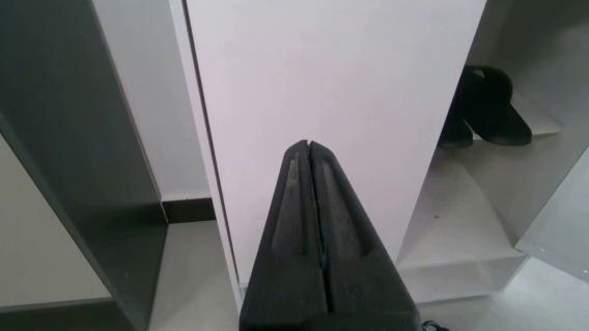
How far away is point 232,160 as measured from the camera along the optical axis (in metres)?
0.368

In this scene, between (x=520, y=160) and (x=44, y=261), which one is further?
(x=520, y=160)

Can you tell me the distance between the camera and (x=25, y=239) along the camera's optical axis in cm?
41.2

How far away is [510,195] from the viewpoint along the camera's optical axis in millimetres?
621

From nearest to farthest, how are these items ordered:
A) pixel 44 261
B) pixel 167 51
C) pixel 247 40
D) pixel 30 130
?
pixel 247 40, pixel 30 130, pixel 44 261, pixel 167 51

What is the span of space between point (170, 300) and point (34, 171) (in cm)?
43.9

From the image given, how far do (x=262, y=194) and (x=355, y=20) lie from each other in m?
0.216

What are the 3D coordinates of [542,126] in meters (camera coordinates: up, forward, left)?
(0.057, 0.512, -0.361)

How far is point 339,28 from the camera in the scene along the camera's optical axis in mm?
288

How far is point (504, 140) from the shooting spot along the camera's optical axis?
1.564 feet

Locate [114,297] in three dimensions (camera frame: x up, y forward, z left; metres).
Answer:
(-0.208, 0.528, 0.285)

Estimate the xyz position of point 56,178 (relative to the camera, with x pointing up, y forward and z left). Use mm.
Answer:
(-16, 385, 277)

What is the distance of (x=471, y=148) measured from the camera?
728 millimetres

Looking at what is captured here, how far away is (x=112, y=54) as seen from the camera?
1.830ft

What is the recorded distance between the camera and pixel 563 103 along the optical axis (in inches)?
19.78

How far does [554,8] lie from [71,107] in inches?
27.03

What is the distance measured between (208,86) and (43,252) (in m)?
0.336

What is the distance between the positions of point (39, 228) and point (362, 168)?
1.291ft

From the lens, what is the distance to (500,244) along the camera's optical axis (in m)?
0.622

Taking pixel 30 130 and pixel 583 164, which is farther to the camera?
pixel 583 164

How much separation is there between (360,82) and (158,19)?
0.378 metres

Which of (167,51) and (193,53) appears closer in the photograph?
(193,53)

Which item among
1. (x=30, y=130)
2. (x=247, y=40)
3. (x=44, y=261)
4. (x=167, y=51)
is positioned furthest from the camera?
(x=167, y=51)
